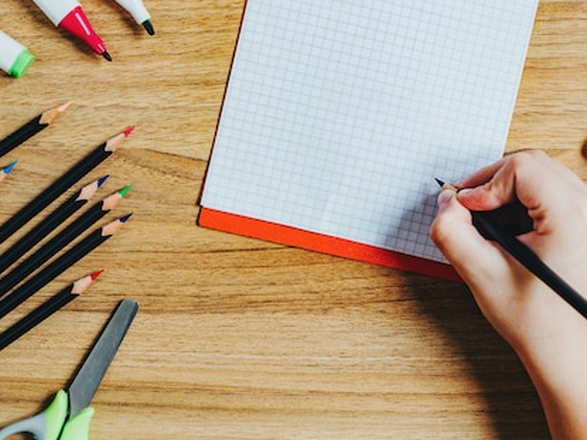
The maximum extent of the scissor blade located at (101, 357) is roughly 7 cm.
